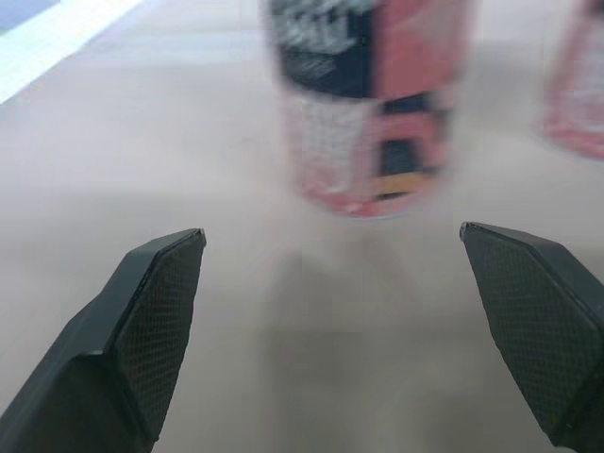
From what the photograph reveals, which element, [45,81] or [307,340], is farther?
[45,81]

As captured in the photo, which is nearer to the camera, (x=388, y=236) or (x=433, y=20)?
(x=433, y=20)

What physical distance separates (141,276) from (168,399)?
2.6 cm

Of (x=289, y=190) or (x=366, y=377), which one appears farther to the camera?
(x=289, y=190)

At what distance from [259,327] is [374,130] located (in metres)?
0.071

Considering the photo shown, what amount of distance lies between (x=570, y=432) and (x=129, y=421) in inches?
2.97

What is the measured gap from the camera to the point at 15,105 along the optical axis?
0.237m

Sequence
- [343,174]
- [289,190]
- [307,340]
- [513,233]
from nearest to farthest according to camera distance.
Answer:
[513,233], [307,340], [343,174], [289,190]

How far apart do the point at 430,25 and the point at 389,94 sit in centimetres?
2.0

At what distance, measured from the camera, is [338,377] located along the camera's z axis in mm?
101

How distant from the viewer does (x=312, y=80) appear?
0.362 feet

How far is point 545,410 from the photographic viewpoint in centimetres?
6.7

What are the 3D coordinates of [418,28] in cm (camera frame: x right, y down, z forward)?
(3.0, -5.2, 9.7)

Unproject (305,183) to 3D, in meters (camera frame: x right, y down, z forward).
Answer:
(0.001, -0.017, 0.146)

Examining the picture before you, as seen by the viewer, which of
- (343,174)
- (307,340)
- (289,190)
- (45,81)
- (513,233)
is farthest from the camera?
(45,81)

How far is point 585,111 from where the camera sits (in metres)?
0.144

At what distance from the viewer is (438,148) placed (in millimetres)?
133

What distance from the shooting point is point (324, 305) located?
119 mm

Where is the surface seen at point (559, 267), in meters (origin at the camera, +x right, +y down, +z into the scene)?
(0.046, 0.007, 0.066)

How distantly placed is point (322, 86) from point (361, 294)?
66mm

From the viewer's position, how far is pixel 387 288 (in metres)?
0.122

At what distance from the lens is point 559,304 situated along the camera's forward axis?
0.063 meters

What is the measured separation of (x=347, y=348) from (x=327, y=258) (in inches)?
1.42
